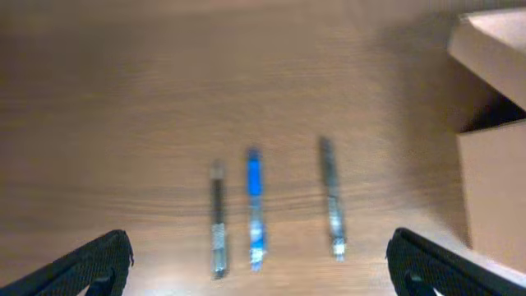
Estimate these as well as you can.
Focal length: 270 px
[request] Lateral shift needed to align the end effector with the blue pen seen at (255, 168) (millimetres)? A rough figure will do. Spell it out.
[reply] Left: ten millimetres.
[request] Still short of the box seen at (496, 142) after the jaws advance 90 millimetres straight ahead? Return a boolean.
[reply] True
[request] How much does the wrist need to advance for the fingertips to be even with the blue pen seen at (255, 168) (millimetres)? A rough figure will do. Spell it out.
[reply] Two hundred twelve millimetres.
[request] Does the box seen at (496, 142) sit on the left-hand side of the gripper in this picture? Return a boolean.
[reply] False
